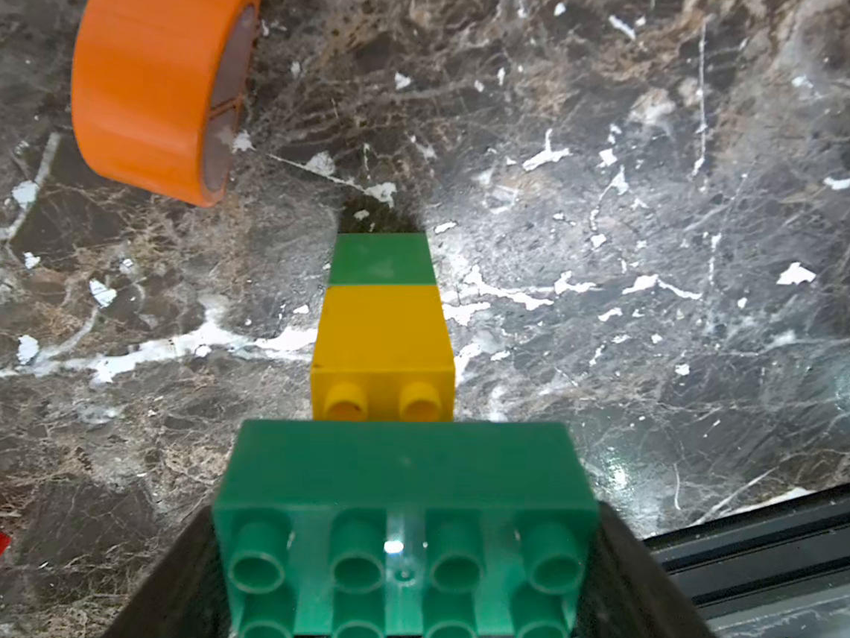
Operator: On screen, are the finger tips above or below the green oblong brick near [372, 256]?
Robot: below
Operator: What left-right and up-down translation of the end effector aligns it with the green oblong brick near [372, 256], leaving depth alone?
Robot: left: 0.8 cm, then up: 1.6 cm
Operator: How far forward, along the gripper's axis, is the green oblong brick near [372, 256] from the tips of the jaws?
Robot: 7.7 cm
